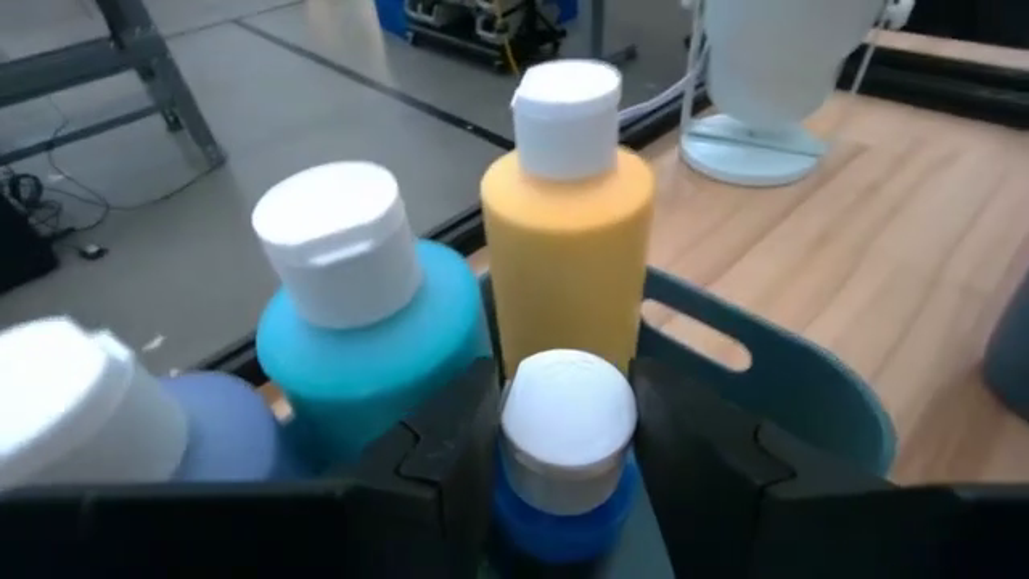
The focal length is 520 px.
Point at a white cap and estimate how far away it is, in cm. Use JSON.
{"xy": [330, 217], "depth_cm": 9.1}
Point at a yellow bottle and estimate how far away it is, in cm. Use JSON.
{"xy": [566, 187], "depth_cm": 13.4}
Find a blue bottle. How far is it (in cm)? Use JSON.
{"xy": [373, 335], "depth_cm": 10.2}
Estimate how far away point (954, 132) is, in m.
0.408
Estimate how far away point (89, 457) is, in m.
0.069
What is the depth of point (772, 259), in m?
0.318
